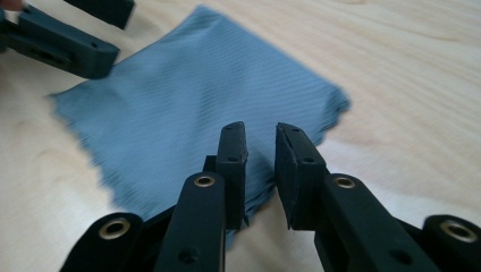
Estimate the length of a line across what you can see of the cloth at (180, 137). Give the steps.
Physical span ≈ 12.8 cm
Opposite edges: (106, 185), (297, 62)
Span in pixels = √((297 − 106)² + (185 − 62)²) = 227 px
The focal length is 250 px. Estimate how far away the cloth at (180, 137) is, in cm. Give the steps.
Distance = focal length × physical span ÷ span in pixels = 250 × 12.8 ÷ 227 = 14.1 cm
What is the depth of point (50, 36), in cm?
11.0
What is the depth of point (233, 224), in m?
0.077
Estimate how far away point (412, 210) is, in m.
0.108
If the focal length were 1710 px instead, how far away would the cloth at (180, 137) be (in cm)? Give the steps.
Distance = focal length × physical span ÷ span in pixels = 1710 × 12.8 ÷ 227 = 96.4 cm
